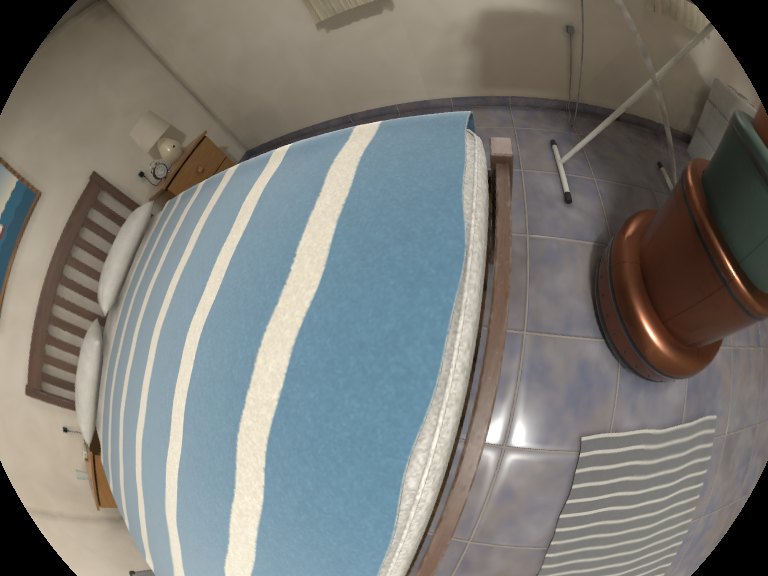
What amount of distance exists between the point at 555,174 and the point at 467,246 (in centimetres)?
89.7

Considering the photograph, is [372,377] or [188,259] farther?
[188,259]

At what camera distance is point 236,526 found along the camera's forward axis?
199 millimetres

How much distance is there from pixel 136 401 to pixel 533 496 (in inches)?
43.70

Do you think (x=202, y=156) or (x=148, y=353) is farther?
(x=202, y=156)

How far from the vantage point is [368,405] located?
221mm

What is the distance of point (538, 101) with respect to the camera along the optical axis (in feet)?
3.038

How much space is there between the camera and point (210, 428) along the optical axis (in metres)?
0.275

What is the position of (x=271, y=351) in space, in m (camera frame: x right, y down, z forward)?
(-0.138, 0.078, 0.285)

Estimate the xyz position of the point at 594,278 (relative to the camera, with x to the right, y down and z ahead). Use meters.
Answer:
(0.672, -0.030, 0.615)

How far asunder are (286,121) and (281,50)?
23.51 inches

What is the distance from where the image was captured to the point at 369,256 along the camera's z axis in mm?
286

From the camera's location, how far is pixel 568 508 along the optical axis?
14.87 inches

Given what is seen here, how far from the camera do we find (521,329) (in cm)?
65.7

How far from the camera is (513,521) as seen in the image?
1.415 feet

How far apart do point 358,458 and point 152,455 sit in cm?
54.9

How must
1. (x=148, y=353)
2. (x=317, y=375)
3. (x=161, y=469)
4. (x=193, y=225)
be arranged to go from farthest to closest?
(x=193, y=225) > (x=148, y=353) > (x=161, y=469) > (x=317, y=375)

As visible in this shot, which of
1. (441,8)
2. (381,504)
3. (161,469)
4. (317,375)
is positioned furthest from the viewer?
(441,8)

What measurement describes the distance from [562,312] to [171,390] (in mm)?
993

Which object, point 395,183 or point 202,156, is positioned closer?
point 395,183

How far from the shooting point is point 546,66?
28.31 inches

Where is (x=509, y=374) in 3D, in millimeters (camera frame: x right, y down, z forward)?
(351, 242, 622)

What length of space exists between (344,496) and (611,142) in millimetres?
1581
